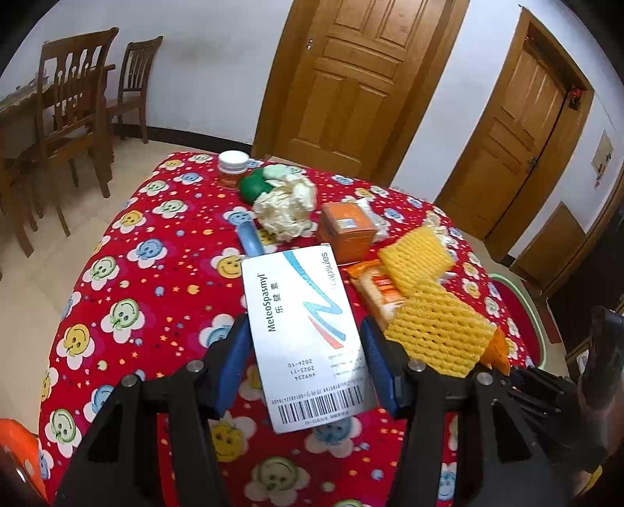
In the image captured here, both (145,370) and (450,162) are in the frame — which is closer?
(145,370)

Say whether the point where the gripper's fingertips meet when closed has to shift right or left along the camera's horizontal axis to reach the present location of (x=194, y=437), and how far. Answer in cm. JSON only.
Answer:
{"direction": "left", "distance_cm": 2.9}

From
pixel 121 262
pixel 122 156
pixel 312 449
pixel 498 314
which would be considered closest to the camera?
pixel 312 449

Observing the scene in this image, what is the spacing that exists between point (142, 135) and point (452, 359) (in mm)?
2181

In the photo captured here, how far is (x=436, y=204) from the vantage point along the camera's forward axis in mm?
1538

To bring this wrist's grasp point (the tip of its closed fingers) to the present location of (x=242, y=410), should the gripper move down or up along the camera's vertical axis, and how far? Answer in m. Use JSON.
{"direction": "down", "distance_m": 0.064}

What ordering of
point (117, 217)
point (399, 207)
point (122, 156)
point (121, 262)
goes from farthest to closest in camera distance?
point (122, 156) → point (399, 207) → point (117, 217) → point (121, 262)

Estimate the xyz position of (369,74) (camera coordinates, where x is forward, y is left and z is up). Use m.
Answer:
(1.204, -0.397, 1.213)

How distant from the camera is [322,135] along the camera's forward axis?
1.567 meters

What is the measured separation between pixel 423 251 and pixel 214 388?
0.746 ft

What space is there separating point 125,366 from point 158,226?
14.9cm

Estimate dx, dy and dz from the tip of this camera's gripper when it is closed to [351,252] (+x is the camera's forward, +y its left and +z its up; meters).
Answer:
(0.108, -0.042, 0.041)

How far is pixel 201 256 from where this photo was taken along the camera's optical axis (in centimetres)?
20.7

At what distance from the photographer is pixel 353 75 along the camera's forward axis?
4.053ft

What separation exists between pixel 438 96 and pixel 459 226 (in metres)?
1.199

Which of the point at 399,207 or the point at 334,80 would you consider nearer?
the point at 399,207

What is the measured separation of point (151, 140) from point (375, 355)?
2.209 meters

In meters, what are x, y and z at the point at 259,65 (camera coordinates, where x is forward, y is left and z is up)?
(1.105, 0.310, 1.187)

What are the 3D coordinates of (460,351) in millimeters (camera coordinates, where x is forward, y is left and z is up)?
(144, -113, -70)

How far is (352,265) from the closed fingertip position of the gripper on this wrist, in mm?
135

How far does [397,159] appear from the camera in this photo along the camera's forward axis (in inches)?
54.48

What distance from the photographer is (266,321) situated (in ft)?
0.342

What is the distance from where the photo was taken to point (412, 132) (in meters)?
1.242

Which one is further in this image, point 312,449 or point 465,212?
point 465,212

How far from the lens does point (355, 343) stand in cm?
10.2

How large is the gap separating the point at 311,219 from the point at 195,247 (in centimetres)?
14.3

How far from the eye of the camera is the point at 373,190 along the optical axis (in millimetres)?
412
